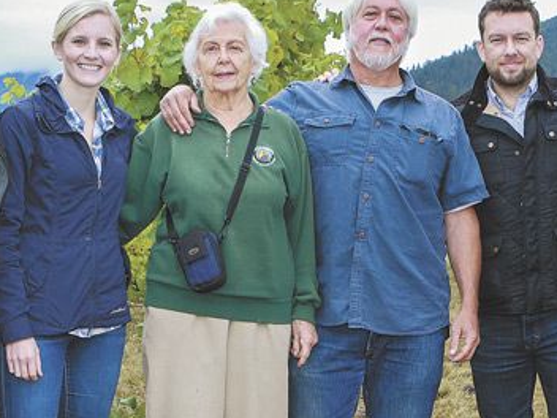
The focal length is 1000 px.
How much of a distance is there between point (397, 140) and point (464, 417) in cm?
446

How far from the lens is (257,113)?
129 inches

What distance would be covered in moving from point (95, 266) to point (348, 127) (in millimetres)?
973

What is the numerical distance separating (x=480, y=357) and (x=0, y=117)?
195cm

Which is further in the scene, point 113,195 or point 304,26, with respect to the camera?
point 304,26

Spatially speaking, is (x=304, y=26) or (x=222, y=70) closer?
(x=222, y=70)

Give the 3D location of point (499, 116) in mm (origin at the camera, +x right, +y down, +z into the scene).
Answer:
(833, -349, 3757)

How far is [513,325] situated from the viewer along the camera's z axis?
375cm

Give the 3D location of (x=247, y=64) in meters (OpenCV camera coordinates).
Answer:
(-0.10, -0.47, 3.27)

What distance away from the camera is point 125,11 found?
5.10m

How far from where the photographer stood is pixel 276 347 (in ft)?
10.5

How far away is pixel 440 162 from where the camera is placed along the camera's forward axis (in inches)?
137

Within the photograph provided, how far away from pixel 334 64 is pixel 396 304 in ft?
11.8

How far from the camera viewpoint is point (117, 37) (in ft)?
10.6

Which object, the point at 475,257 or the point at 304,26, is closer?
the point at 475,257

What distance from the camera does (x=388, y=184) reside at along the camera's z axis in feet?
11.1

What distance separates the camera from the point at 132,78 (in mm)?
4534

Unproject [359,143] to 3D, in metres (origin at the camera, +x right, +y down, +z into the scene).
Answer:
(0.28, -0.22, 3.42)

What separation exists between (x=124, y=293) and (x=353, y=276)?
76 centimetres

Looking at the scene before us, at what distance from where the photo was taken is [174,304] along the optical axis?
10.4 ft

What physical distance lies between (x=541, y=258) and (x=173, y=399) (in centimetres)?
145
